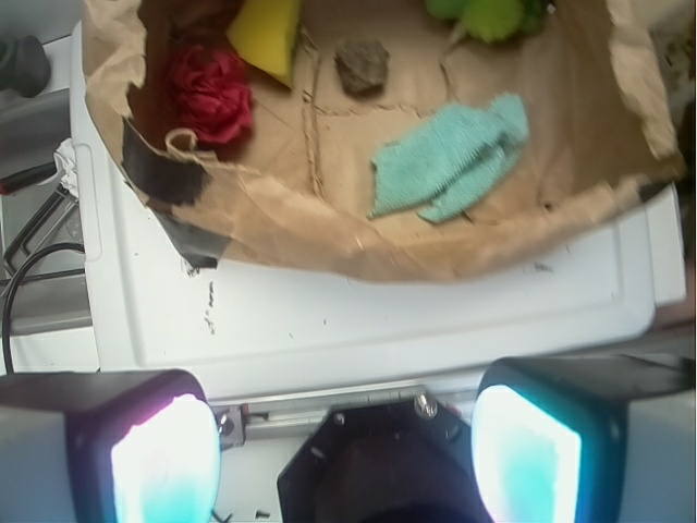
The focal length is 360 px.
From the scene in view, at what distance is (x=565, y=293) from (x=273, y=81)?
261mm

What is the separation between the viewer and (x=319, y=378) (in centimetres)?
24.7

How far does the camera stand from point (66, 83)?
265 millimetres

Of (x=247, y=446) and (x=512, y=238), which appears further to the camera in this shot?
(x=247, y=446)

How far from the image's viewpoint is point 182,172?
12.9 cm

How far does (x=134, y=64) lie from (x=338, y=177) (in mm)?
144

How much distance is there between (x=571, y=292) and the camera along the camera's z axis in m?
0.252

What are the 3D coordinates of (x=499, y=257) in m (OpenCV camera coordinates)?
(0.062, -0.003, 0.131)

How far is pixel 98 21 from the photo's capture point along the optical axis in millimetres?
139

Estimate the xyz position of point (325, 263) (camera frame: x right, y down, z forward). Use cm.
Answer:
(-0.2, -0.1, 14.5)

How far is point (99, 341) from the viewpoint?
247 mm

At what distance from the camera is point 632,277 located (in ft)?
0.830

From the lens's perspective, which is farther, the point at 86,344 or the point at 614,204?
the point at 86,344

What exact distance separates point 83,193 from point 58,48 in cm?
13.5

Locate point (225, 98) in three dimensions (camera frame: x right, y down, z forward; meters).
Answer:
(-0.069, -0.110, 0.232)

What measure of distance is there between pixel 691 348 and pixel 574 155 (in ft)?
0.606

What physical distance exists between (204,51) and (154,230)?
0.125 metres

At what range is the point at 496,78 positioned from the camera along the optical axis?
25.6cm

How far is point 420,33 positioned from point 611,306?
0.247 m

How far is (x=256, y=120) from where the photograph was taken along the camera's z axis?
25.5cm
